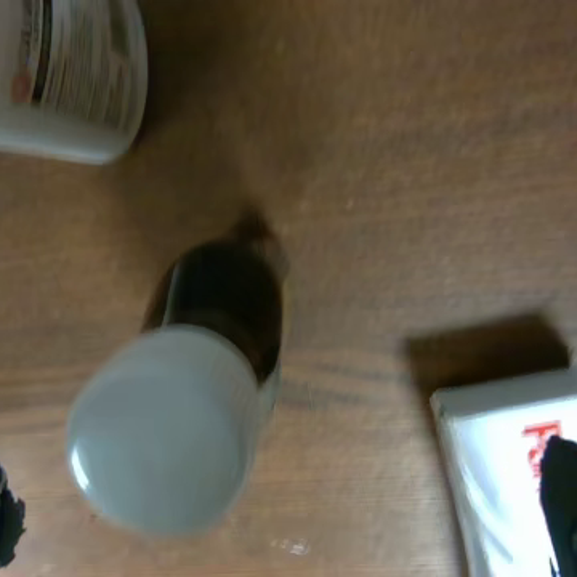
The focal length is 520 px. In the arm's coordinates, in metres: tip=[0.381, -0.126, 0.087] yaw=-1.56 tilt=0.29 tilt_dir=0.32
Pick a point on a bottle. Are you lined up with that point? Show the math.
Bottle: at (2, 74)
Going straight down, the gripper lands at: (250, 477)
Error right in the image ≈ -0.048 m
Error up in the image ≈ 0.074 m
Image right, in the arm's axes = (cos(yaw), sin(yaw)) = (cos(-1.56), sin(-1.56)) = (0.011, -1.000)
Image up, in the arm's axes = (-sin(yaw), cos(yaw)) = (1.000, 0.011)
Move = error right × image right + error up × image up = -0.048 × (0.011, -1.000) + 0.074 × (1.000, 0.011) = (0.073, 0.049) m
Goal = tip + move = (0.381, -0.126) + (0.073, 0.049) = (0.454, -0.077) m
Length of the move = √(0.073² + 0.049²) = 0.088 m
Lined up (within 0.02 m)? 0.088 ≥ 0.02, so no
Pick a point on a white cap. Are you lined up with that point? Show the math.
White cap: at (165, 409)
Going straight down, the gripper lands at: (250, 477)
Error right in the image ≈ -0.012 m
Error up in the image ≈ 0.019 m
Image right, in the arm's axes = (cos(yaw), sin(yaw)) = (cos(-1.56), sin(-1.56)) = (0.011, -1.000)
Image up, in the arm's axes = (-sin(yaw), cos(yaw)) = (1.000, 0.011)
Move = error right × image right + error up × image up = -0.012 × (0.011, -1.000) + 0.019 × (1.000, 0.011) = (0.019, 0.012) m
Goal = tip + move = (0.381, -0.126) + (0.019, 0.012) = (0.400, -0.114) m
Length of the move = √(0.019² + 0.012²) = 0.022 m
Lined up (within 0.02 m)? 0.022 ≥ 0.02, so no
